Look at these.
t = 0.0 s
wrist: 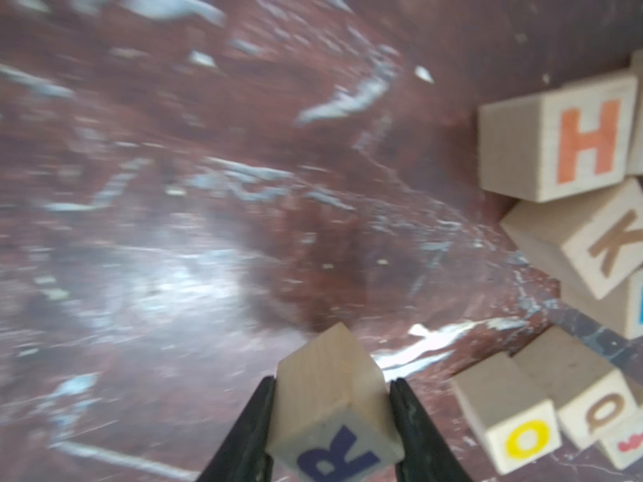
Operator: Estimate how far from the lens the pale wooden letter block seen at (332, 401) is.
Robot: About 76 mm
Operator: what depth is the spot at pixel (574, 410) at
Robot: About 110 mm
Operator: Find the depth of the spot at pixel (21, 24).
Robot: About 83 mm
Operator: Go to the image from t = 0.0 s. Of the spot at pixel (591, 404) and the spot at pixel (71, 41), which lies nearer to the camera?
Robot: The spot at pixel (71, 41)
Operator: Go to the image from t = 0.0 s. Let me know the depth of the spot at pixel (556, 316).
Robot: About 132 mm
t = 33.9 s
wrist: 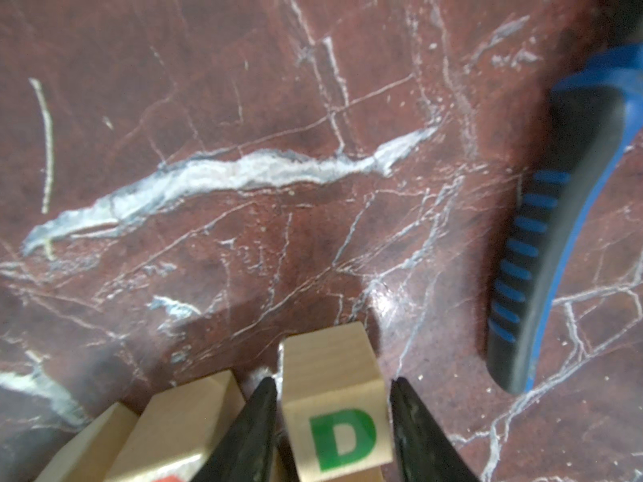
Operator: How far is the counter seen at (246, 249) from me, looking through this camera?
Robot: About 92 mm
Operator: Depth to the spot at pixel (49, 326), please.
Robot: About 93 mm
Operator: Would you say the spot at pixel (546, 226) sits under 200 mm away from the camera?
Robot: Yes
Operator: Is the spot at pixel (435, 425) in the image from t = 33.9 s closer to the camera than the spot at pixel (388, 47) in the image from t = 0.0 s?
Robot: Yes
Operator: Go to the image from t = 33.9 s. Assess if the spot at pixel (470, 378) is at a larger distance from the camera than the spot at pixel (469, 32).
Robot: Yes
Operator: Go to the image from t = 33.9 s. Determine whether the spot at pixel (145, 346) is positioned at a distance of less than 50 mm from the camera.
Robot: No
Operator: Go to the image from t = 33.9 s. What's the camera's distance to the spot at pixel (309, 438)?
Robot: About 78 mm
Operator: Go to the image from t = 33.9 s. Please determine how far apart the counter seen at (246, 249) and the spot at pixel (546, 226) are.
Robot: About 96 mm
